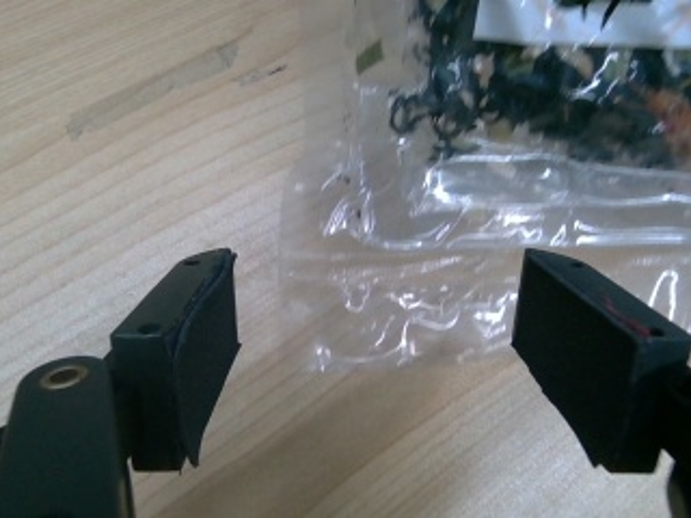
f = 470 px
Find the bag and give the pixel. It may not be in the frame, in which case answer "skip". (478, 268)
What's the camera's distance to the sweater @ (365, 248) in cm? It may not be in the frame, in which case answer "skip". skip
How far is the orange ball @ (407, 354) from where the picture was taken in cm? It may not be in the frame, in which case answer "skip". skip
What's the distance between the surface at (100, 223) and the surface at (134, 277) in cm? 2.1
